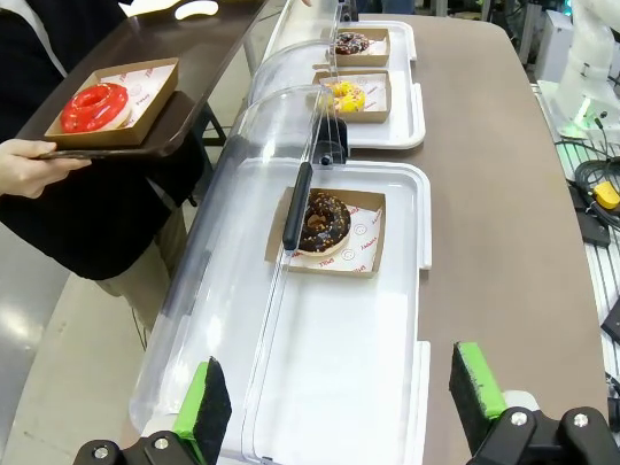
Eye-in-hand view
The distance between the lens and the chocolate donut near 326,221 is 552 millimeters.
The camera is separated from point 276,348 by 483 millimeters.
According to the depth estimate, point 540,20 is 1991 millimeters from the camera.
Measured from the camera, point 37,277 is 1677 millimeters away.
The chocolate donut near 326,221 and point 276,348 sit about 179 millimeters from each other.
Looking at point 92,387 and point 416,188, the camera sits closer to point 416,188.
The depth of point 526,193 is 592 millimeters.
